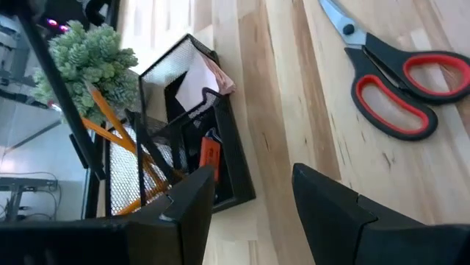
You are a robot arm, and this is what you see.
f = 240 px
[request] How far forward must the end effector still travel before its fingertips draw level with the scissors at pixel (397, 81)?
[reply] 4 in.
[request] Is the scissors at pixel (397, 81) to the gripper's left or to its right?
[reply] Right.
